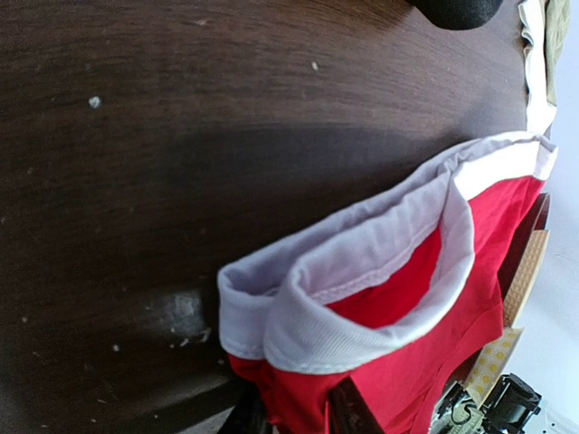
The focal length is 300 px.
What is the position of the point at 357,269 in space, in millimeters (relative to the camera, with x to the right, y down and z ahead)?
(17, 12, 83)

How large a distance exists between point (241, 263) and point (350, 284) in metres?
0.031

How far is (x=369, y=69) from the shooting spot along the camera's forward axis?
8.0 centimetres

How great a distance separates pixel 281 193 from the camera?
75 mm

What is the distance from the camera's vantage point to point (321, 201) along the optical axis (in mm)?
85

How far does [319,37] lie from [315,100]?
0.056ft

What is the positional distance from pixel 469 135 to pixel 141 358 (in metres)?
0.170

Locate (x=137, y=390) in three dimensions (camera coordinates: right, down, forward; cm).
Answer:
(-4.2, 4.3, 6.4)

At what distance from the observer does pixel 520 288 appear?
0.301 metres

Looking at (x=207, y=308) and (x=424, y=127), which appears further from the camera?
(x=424, y=127)

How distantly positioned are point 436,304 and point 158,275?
2.70 inches

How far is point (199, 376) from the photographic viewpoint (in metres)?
0.076

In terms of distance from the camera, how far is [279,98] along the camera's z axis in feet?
0.216

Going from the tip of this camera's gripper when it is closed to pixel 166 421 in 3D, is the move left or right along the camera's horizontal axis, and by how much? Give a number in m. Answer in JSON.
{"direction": "left", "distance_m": 0.041}

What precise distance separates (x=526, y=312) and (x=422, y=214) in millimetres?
685

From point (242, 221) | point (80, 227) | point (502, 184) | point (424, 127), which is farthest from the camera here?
point (502, 184)

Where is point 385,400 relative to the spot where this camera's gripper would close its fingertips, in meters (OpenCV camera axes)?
(0.049, 0.047, 0.055)

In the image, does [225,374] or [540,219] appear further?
[540,219]

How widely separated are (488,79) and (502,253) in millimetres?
117

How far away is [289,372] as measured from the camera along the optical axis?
0.065m

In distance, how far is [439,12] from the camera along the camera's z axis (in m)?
0.068

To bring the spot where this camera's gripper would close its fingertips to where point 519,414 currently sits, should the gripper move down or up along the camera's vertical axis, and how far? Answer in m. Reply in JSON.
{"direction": "down", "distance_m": 0.254}

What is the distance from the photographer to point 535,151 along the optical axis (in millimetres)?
145

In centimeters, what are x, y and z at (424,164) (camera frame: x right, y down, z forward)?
(5.1, -2.5, 11.3)

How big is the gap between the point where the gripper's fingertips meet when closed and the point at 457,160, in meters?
0.108

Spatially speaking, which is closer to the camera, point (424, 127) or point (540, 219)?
point (424, 127)

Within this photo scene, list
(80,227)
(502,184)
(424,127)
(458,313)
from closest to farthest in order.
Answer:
(80,227), (424,127), (502,184), (458,313)
